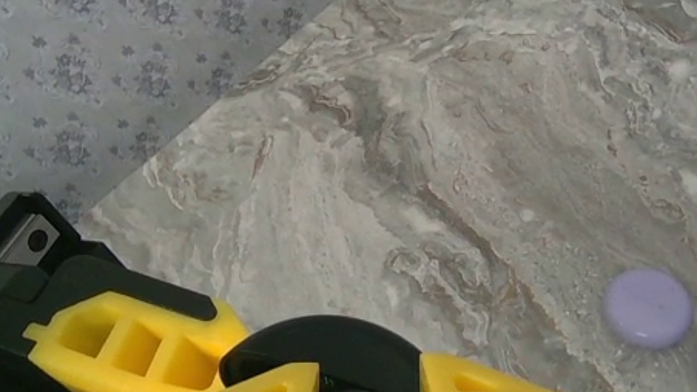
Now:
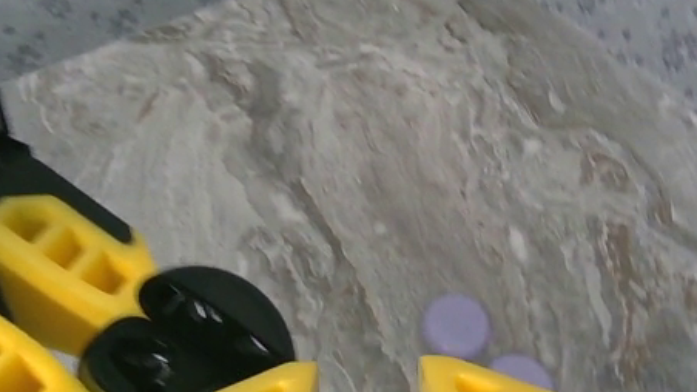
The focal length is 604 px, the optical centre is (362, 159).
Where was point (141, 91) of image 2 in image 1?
[250, 144]
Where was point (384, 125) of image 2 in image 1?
[500, 100]
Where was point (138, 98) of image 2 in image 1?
[248, 151]
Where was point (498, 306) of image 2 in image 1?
[693, 268]
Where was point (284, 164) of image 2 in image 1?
[406, 174]
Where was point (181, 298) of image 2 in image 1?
moved
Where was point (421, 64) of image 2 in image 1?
[522, 20]
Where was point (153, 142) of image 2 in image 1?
[273, 191]
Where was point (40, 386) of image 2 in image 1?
out of view
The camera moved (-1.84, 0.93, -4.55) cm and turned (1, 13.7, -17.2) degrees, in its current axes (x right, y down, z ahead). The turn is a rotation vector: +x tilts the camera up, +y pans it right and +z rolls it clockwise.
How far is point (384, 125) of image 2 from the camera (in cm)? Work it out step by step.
Match in image 1: (500, 100)
Lens distortion: small
Without the rotation = (500, 100) rotated by (-1, -13.7, 17.2) degrees = (365, 133)
Disparity in x = 365 − 384 = -19 px
Pixels from centre = 365 − 362 = 3 px
Depth = (focal length × move right − pixels from centre × move ahead) / disparity = (604 × (-1.84) − 3 × (-4.55)) / (-19) = (-1111.36 − (-13.65)) / (-19) = -1097.71 / (-19) = 57.8 cm
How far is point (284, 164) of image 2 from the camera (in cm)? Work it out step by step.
Match in image 1: (406, 174)
Lens distortion: small
Without the rotation = (406, 174) rotated by (-1, -13.7, 17.2) degrees = (255, 175)
Disparity in x = 255 − 284 = -29 px
Pixels from centre = 255 − 362 = -107 px
Depth = (focal length × move right − pixels from centre × move ahead) / disparity = (604 × (-1.84) − (-107) × (-4.55)) / (-29) = (-1111.36 − 486.85) / (-29) = -1598.21 / (-29) = 55.1 cm
